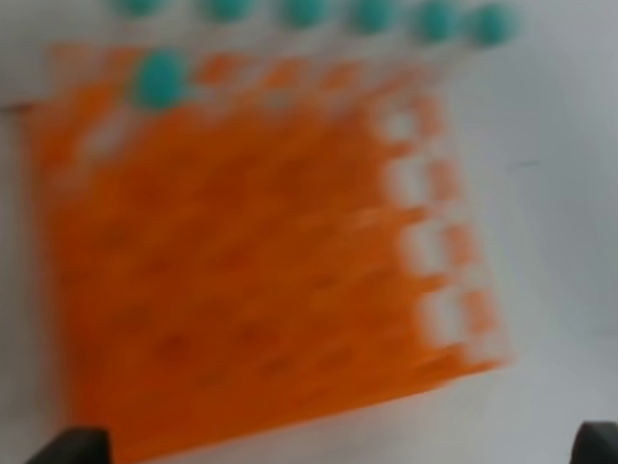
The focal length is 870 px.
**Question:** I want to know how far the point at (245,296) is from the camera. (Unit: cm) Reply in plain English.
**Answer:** 39.4 centimetres or so.

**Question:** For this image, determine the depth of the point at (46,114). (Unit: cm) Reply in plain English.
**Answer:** Looks like 40.2 centimetres.

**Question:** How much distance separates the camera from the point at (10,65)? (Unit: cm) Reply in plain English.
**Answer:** It's 41.3 centimetres away.

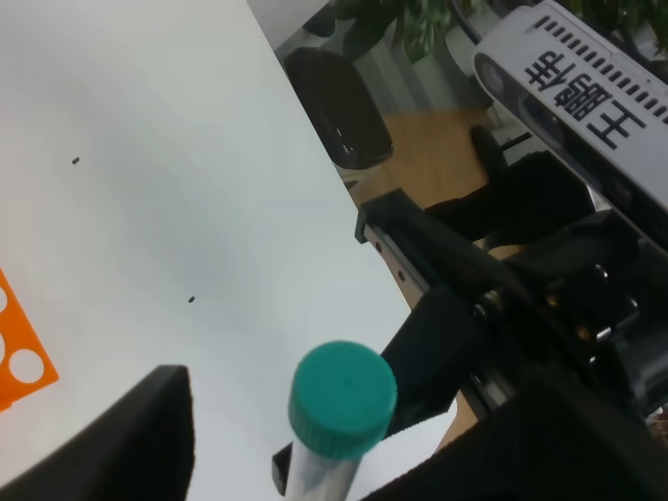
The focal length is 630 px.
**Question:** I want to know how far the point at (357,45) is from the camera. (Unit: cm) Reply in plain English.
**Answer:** 148.4 centimetres or so.

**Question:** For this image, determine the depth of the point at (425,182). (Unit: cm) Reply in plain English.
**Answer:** Looks like 226.2 centimetres.

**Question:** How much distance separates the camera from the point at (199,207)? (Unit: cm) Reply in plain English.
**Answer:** It's 49.0 centimetres away.

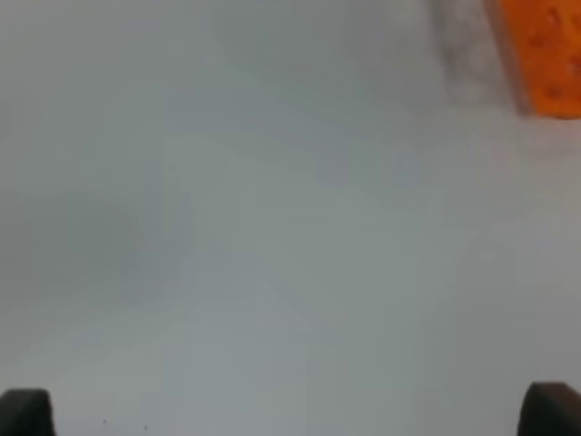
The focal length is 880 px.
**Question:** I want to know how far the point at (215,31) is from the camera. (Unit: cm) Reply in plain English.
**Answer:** 46.2 centimetres or so.

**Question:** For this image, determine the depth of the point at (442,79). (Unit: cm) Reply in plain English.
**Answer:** Looks like 45.7 centimetres.

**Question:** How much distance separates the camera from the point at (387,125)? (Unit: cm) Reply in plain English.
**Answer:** It's 43.8 centimetres away.

